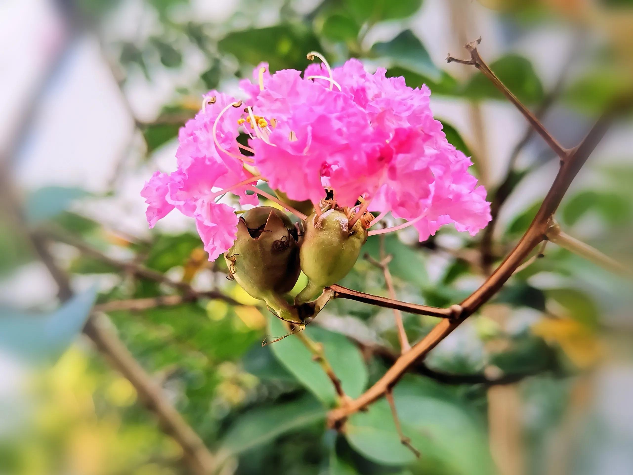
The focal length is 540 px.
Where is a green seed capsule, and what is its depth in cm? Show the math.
Pixel: (266, 258)
Edges: (257, 207), (277, 315)
Size in pixels = √((277 − 257)² + (315 − 207)²) = 110 px
Physical size ≈ 1.2 cm
Depth = focal length × physical size ÷ size in pixels = 540 × 1.2 ÷ 110 = 5.9 cm
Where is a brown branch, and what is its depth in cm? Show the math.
Pixel: (502, 268)
Edges: (340, 423), (625, 100)
Size in pixels = √((625 − 340)² + (423 − 100)²) = 431 px
Physical size ≈ 5.2 cm
Depth = focal length × physical size ÷ size in pixels = 540 × 5.2 ÷ 431 = 6.5 cm
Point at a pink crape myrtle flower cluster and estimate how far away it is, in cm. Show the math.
Pixel: (321, 154)
Edges: (156, 171), (470, 161)
Size in pixels = √((470 − 156)² + (171 − 161)²) = 314 px
Physical size ≈ 3.5 cm
Depth = focal length × physical size ÷ size in pixels = 540 × 3.5 ÷ 314 = 6.0 cm
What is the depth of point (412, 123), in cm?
5.9
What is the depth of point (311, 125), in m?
0.057
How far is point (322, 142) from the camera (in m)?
0.057
